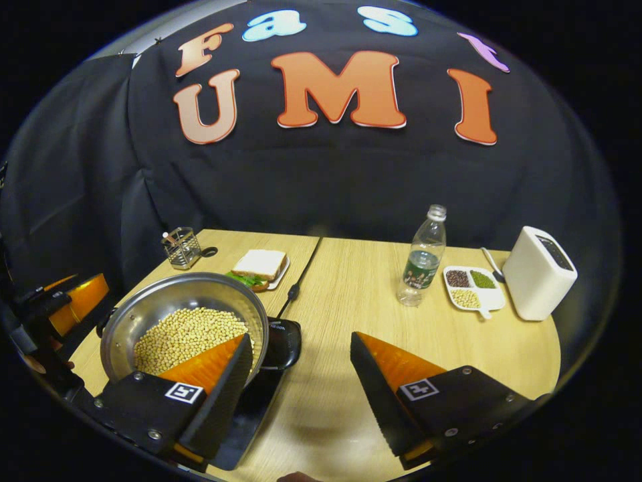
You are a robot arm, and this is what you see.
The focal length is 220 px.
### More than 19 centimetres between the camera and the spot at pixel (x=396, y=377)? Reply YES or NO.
NO

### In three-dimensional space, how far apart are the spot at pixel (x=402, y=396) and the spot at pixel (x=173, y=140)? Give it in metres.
Estimated: 0.832 metres.

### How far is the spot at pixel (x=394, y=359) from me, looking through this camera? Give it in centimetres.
I'd say 9.4 centimetres.

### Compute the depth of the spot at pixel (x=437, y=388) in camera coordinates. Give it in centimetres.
Somewhere near 5.7 centimetres.

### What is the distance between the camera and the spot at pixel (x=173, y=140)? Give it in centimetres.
Close to 53.9 centimetres.

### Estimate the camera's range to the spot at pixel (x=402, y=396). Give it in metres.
Looks like 0.059 metres.

